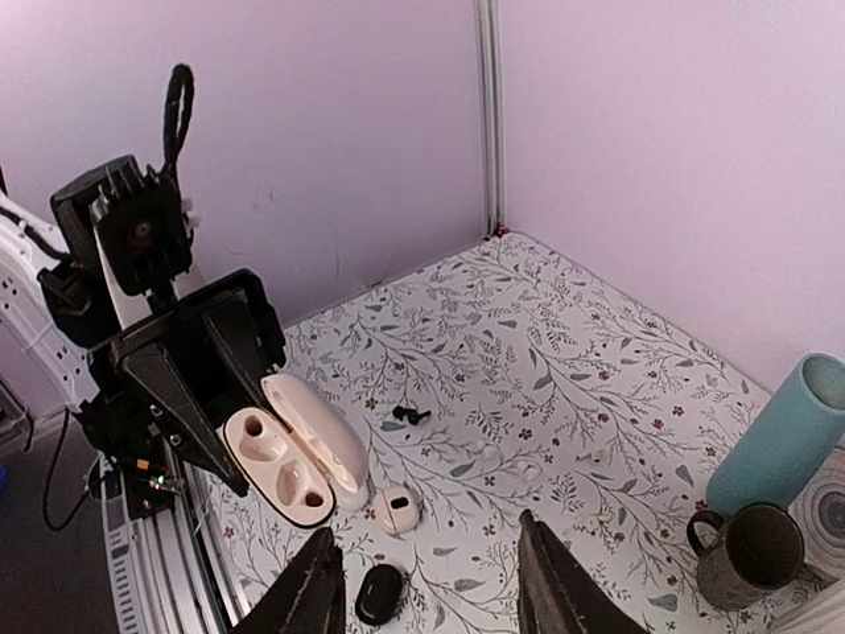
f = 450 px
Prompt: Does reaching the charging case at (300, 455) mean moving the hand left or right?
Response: left

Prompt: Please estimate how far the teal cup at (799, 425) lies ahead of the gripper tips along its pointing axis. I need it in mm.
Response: approximately 146 mm

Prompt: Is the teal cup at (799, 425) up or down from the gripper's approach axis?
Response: down

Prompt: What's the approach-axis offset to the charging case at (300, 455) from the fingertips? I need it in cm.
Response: approximately 5.4 cm

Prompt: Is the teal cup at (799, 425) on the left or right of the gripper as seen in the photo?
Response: right

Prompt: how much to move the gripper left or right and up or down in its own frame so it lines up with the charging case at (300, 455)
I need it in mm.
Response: left: 45 mm and down: 23 mm

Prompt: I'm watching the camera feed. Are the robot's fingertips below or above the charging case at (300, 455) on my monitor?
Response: below

